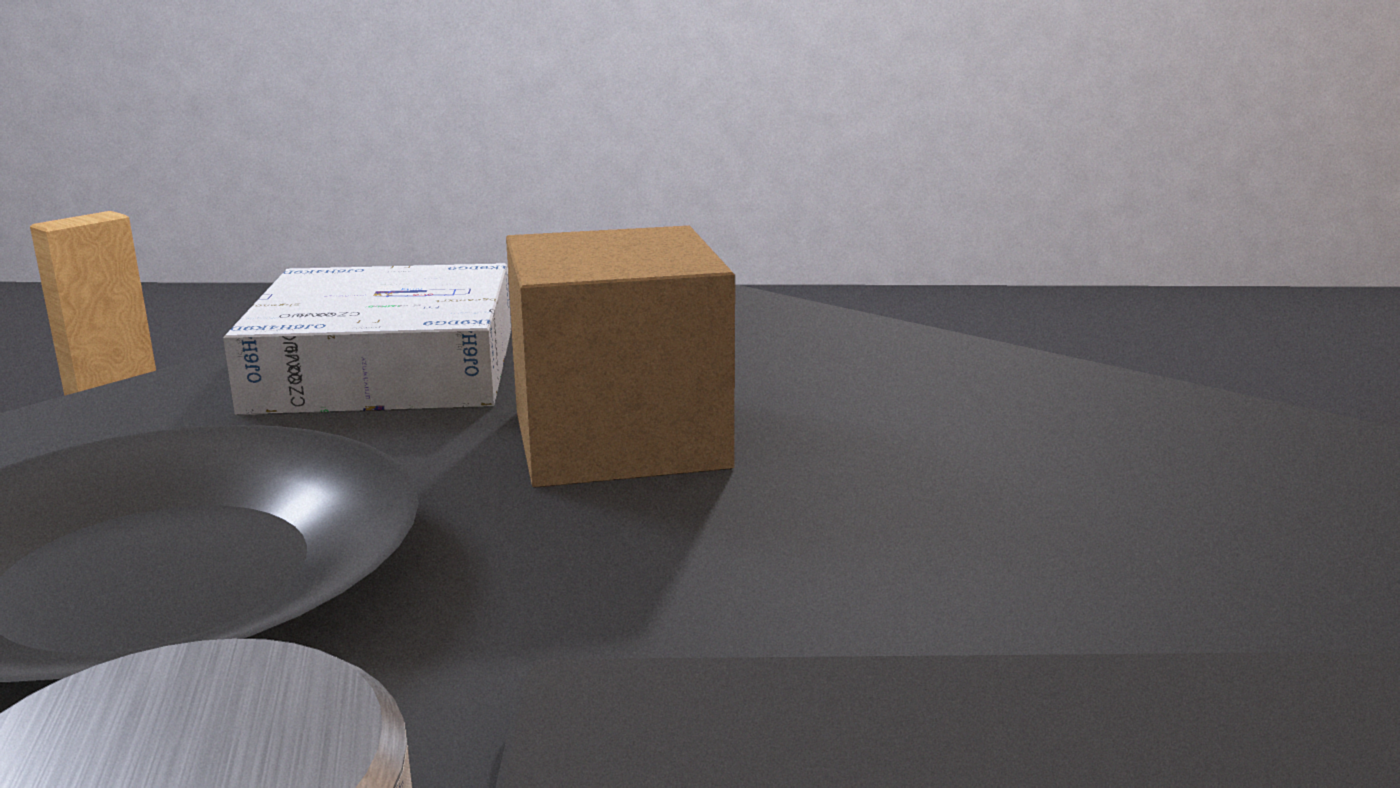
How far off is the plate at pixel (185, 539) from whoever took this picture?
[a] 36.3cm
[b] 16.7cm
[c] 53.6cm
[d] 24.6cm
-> a
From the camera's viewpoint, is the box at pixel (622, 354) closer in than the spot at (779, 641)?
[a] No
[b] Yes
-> a
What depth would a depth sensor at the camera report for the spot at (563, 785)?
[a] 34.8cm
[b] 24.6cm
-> b
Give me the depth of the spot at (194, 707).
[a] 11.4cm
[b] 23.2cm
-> b
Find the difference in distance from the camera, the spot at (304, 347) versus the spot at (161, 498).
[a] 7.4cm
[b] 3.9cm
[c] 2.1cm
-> a
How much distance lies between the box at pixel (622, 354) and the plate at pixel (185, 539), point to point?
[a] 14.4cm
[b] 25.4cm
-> a
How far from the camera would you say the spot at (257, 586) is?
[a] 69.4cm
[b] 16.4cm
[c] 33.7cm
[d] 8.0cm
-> c
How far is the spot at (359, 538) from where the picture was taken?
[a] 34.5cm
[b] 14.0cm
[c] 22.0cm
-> a
